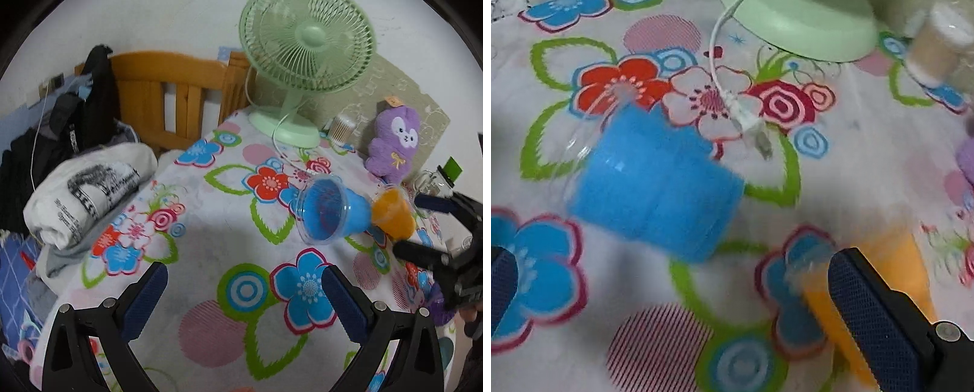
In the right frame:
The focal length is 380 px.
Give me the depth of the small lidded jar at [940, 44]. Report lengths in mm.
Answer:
297
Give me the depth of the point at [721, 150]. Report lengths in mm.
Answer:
246
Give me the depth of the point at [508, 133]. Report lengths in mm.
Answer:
215
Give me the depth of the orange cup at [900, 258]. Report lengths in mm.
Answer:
162
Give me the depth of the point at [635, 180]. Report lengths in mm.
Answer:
157
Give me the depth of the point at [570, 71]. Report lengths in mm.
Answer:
248
